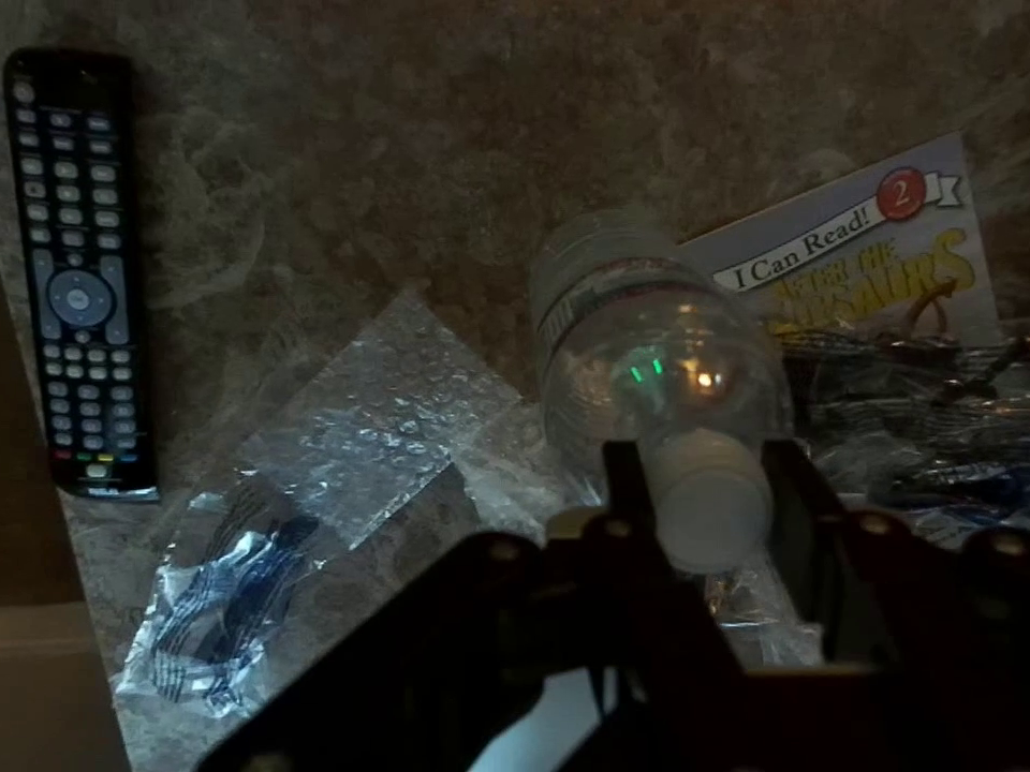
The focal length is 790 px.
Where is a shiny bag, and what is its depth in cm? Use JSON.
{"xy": [1010, 473], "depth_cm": 38.5}
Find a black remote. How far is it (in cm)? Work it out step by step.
Position in the image: (83, 290)
Endpoints: (65, 51), (94, 497)
Apparent size = sqrt((94 - 65)**2 + (497 - 51)**2) = 447 px
True size ~ 20.9 cm
Distance = focal length * true size / apparent size = 790 * 20.9 / 447 = 36.9 cm
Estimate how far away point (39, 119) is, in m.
0.34
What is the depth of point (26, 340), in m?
0.39
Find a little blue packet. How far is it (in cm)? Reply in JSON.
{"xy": [237, 610], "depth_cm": 41.0}
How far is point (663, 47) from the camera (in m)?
0.36
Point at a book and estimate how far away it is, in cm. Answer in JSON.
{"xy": [818, 241], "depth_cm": 39.7}
